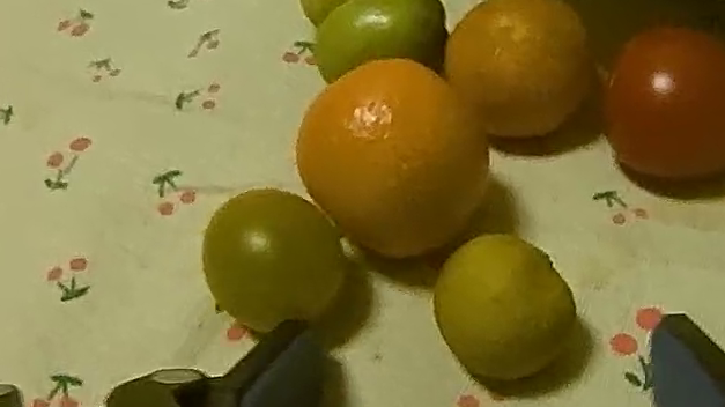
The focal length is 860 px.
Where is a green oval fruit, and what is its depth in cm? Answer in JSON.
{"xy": [382, 30], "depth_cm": 21.0}
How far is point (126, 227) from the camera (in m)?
0.190
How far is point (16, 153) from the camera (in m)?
0.210
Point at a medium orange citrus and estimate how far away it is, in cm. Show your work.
Location: (520, 61)
Edges: (482, 2), (567, 122)
Size in the image = sqrt((567 - 482)**2 + (122 - 2)**2) = 147 px
Physical size ~ 3.5 cm
Distance = focal length * physical size / size in the image = 860 * 3.5 / 147 = 20.5 cm
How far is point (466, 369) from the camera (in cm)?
15.9
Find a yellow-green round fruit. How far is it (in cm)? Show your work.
Location: (503, 304)
Edges: (471, 239), (536, 377)
Size in the image = sqrt((536 - 471)**2 + (377 - 239)**2) = 153 px
Physical size ~ 2.9 cm
Distance = focal length * physical size / size in the image = 860 * 2.9 / 153 = 16.3 cm
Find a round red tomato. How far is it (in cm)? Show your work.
Location: (682, 102)
Edges: (682, 28), (682, 185)
Size in the image = 185 - 28 = 157 px
Physical size ~ 3.6 cm
Distance = focal length * physical size / size in the image = 860 * 3.6 / 157 = 19.7 cm
